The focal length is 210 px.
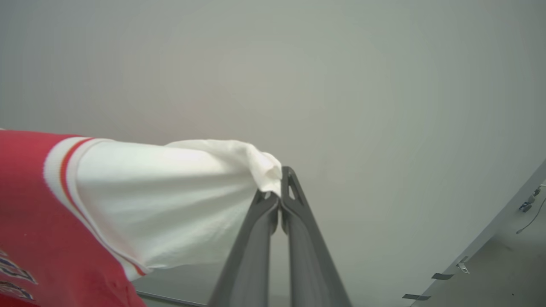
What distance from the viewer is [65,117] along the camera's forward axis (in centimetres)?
29.6

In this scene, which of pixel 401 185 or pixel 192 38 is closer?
pixel 192 38

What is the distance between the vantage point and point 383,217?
14.86 inches

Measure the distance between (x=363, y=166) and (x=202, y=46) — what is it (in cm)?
29.3

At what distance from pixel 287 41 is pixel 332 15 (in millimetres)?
63

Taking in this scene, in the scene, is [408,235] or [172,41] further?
[408,235]

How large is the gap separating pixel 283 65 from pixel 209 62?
0.10m

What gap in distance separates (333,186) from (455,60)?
241 mm

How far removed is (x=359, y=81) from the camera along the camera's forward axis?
0.28 metres

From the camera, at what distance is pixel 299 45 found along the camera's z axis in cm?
26.7

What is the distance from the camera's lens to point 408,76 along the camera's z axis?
27.1 centimetres

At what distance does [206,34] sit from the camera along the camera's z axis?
0.27 m

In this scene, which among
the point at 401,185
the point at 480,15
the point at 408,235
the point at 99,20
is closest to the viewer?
the point at 480,15

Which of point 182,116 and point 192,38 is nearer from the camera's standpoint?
point 192,38

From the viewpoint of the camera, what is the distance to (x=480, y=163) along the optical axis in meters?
0.32

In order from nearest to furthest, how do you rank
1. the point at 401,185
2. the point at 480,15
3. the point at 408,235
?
the point at 480,15 → the point at 401,185 → the point at 408,235

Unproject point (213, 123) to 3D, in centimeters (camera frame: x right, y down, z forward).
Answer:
(-9.0, -4.5, 31.2)

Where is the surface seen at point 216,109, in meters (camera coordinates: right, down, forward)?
(-0.082, -0.063, 0.305)

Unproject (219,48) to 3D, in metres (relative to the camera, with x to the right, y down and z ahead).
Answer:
(-0.071, -0.138, 0.273)

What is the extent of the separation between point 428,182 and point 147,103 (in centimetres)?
45.1

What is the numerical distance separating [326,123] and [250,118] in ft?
0.37

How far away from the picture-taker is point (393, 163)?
0.33 meters

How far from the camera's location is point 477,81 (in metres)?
0.27
